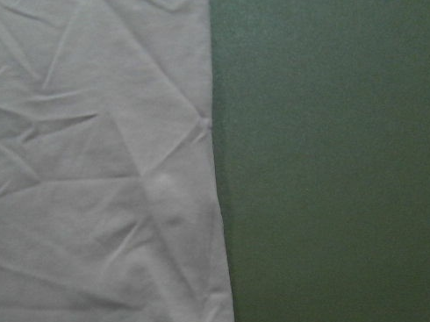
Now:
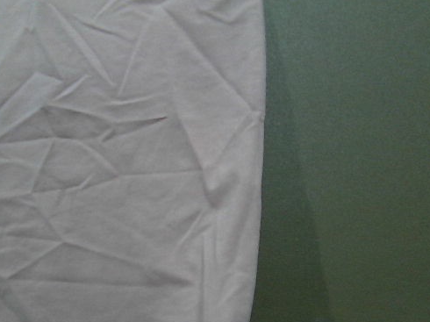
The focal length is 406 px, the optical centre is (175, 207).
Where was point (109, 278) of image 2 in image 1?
[28, 301]
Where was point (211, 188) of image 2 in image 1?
[149, 197]
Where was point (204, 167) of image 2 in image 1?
[141, 172]
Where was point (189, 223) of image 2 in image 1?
[122, 236]
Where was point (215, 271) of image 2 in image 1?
[151, 292]
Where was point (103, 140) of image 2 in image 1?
[24, 141]
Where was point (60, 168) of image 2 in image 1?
out of view
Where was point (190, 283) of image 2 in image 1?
[123, 306]
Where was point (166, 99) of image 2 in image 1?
[97, 94]
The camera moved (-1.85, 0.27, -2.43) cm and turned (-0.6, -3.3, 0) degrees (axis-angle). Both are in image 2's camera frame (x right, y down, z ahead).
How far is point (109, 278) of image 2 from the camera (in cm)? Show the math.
Match in image 1: (28, 301)
Lens distortion: small
Corrected for the turn = (28, 301) rotated by (0.6, 3.3, 0) degrees = (54, 295)
Parallax in x = 54 - 109 = -55 px
Pixels from centre = 54 - 175 = -121 px
Depth = (focal length · move right - pixels from centre · move ahead) / parallax = (406 · (-1.85) - (-121) · (-2.43)) / (-55) = (-751.1 - 294.03) / (-55) = -1045.13 / (-55) = 19.0 cm
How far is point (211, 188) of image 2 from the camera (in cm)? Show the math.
Match in image 1: (149, 197)
Lens distortion: small
Corrected for the turn = (149, 197) rotated by (0.6, 3.3, 0) degrees = (172, 193)
Parallax in x = 172 - 211 = -39 px
Pixels from centre = 172 - 175 = -3 px
Depth = (focal length · move right - pixels from centre · move ahead) / parallax = (406 · (-1.85) - (-3) · (-2.43)) / (-39) = (-751.1 - 7.29) / (-39) = -758.39 / (-39) = 19.4 cm
